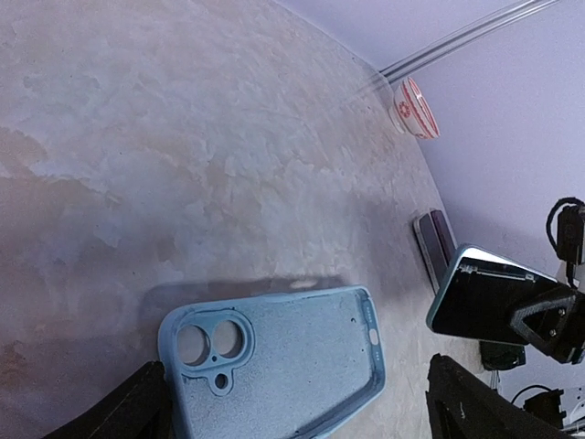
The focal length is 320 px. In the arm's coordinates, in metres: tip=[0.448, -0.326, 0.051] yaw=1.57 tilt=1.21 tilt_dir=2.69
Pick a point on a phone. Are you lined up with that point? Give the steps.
Phone: pixel (482, 285)
Going straight down, the gripper lands at: (219, 382)
Gap right in the image ≈ 0.164 m
Gap up in the image ≈ 0.060 m
Image right, in the arm's axes = (cos(yaw), sin(yaw)) = (cos(1.57), sin(1.57)) = (0.001, 1.000)
Image up, in the arm's axes = (-sin(yaw), cos(yaw)) = (-1.000, 0.001)
Move = gap right × image right + gap up × image up = 0.164 × (0.001, 1.000) + 0.060 × (-1.000, 0.001) = (-0.060, 0.164) m
Target = tip + move = (0.448, -0.326) + (-0.060, 0.164) = (0.388, -0.162) m
Length of the move = √((-0.060)² + 0.164²) = 0.175 m
Lined up (within 0.02 m)? 0.175 ≥ 0.02, so no
